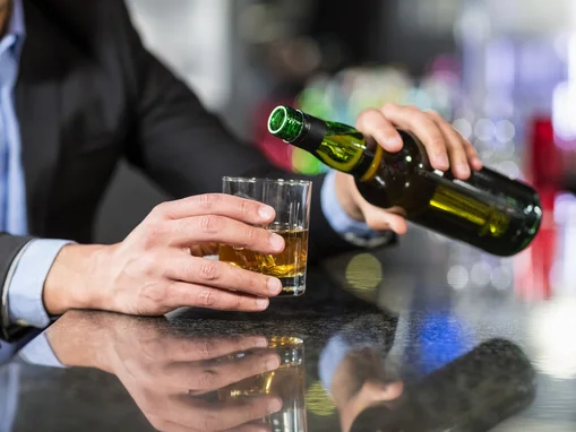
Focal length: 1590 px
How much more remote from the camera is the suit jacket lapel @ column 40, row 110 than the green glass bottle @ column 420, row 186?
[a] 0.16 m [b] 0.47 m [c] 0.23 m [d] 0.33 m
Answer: d
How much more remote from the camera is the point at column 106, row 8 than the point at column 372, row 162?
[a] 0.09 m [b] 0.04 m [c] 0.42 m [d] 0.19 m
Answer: c
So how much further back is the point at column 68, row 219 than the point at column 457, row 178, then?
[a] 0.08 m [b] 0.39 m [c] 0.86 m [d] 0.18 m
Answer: b
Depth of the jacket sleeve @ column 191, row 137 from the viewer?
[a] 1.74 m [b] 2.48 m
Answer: a
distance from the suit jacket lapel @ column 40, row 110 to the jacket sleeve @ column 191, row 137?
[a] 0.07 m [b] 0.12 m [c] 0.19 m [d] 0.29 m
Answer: c
